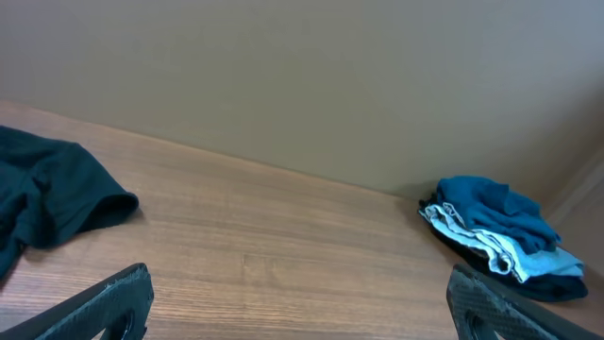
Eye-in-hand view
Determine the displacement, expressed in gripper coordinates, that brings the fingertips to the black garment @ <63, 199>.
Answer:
left by 11.0 inches, down by 4.5 inches and forward by 9.1 inches
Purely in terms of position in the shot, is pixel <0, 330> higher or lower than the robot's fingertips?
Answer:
lower
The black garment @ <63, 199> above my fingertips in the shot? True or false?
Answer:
true
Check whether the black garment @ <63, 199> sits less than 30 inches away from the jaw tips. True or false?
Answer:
true
